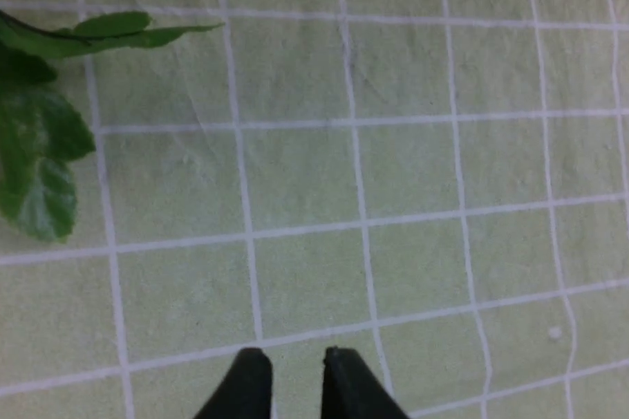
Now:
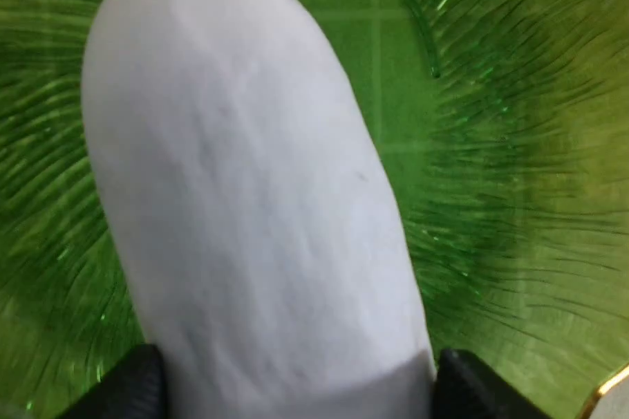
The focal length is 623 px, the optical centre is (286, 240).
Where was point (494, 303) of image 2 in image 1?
out of view
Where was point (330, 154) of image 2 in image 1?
out of view
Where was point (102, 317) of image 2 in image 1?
out of view
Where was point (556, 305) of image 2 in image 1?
out of view
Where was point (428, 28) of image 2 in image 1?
out of view
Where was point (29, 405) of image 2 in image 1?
out of view
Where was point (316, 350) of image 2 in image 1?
out of view
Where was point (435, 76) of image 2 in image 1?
out of view
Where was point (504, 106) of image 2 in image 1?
out of view
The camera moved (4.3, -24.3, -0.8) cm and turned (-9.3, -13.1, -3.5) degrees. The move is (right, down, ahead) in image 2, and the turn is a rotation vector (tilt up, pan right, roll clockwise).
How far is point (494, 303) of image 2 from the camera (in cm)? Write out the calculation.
In image 1: out of view, so can't triangulate
Depth by eye ≈ 19.2 cm
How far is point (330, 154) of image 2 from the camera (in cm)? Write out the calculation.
In image 1: out of view, so can't triangulate
Depth by eye ≈ 9.5 cm
